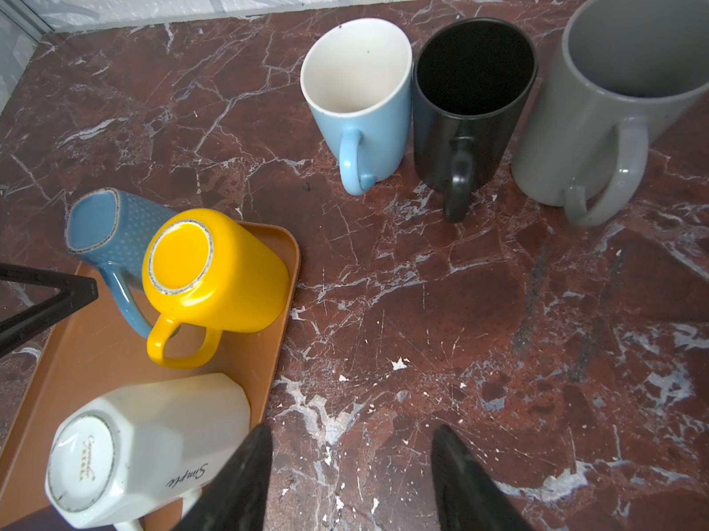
<question>Is the surface at (27, 503) located more distant from the camera compared to the surface at (543, 360)? Return a boolean.</question>
<answer>true</answer>
<question>Along the viewing direction, how far away is the surface at (597, 405)? [m]</question>
<answer>roughly 0.220 m</answer>
<question>I'd like to know the distance between the surface at (517, 348) and the surface at (597, 405). [m]</question>
<answer>roughly 0.061 m</answer>
